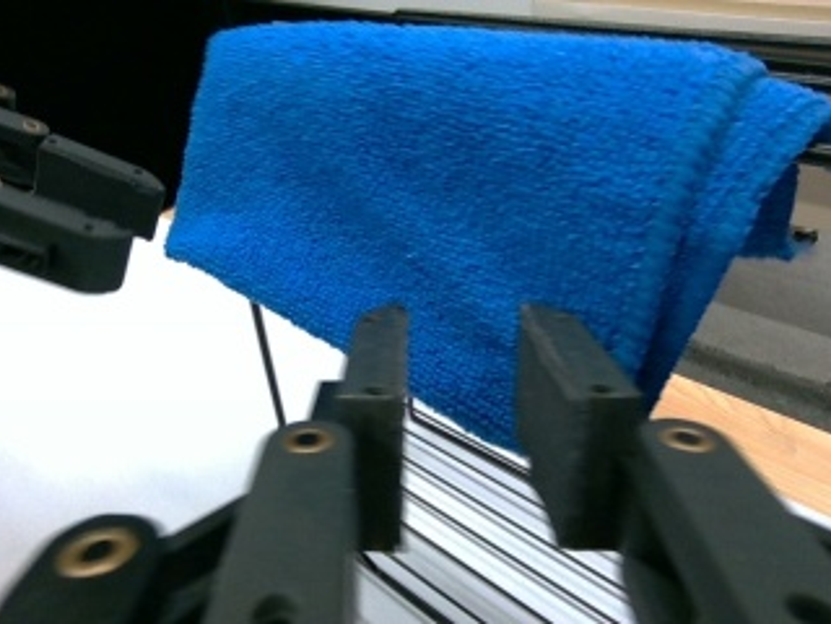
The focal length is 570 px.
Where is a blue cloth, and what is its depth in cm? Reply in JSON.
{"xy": [453, 172], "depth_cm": 13.6}
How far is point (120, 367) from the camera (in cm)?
45.6
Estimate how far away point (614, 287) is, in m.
0.12
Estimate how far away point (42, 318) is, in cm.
51.2
